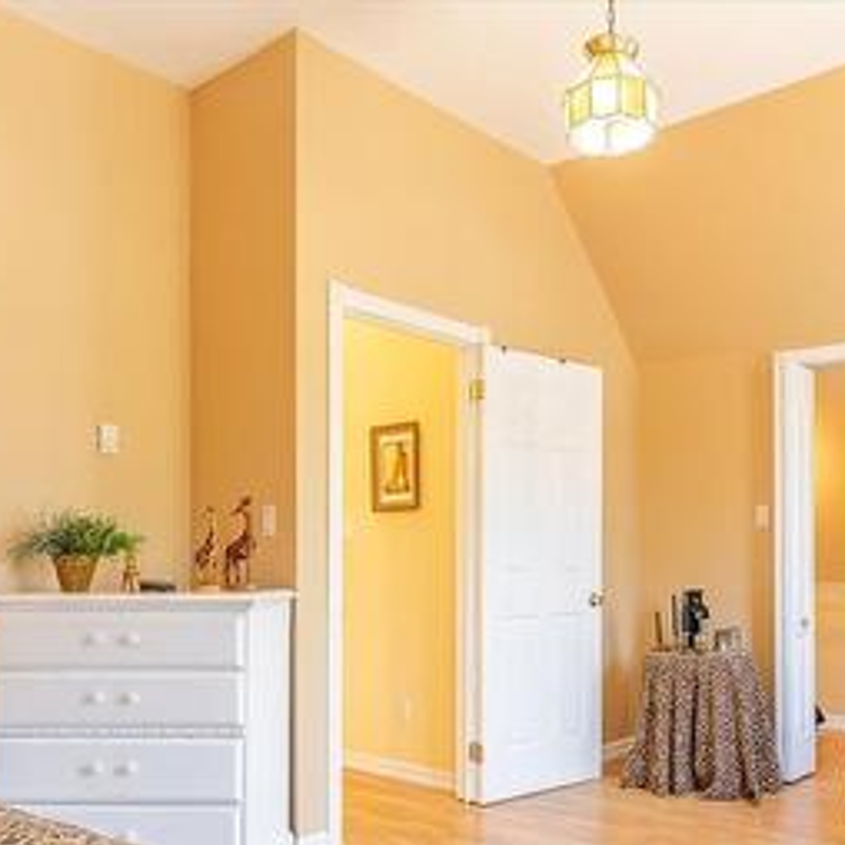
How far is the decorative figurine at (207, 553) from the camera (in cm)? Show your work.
Opposite edges: (206, 509), (205, 589)
Real size ~ 30.9 cm
Apparent size = sqrt((206 - 205)**2 + (589 - 509)**2) = 80 px
Focal length ~ 940 px
Distance from the camera = focal length * real size / apparent size = 940 * 30.9 / 80 = 363.1 cm
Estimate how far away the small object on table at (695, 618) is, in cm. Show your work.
Opposite edges: (695, 588), (695, 648)
Real size ~ 29.2 cm
Apparent size = 648 - 588 = 60 px
Distance from the camera = focal length * real size / apparent size = 940 * 29.2 / 60 = 457.5 cm
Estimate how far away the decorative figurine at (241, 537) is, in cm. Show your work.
Opposite edges: (248, 495), (233, 590)
Real size ~ 35.5 cm
Apparent size = sqrt((248 - 233)**2 + (590 - 495)**2) = 96 px
Distance from the camera = focal length * real size / apparent size = 940 * 35.5 / 96 = 347.6 cm
